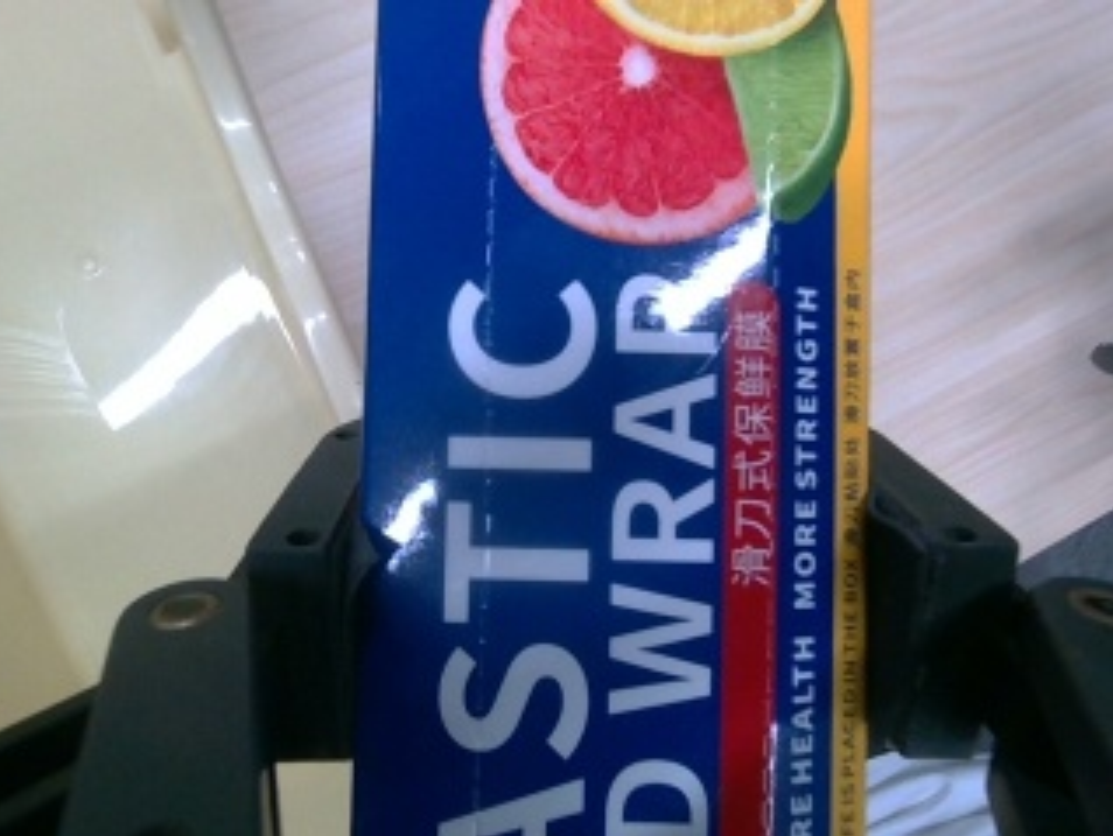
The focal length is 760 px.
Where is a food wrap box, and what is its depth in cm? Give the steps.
Pixel: (617, 424)
Edge pixels: (369, 416), (866, 421)
Size in pixels = √((866 - 369)² + (421 - 416)²) = 497 px
True size ≈ 5.2 cm
Depth = focal length · true size / size in pixels = 760 · 5.2 / 497 = 8.0 cm
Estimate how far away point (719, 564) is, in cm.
7.8
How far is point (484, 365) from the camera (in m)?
0.08
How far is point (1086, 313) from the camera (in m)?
0.41
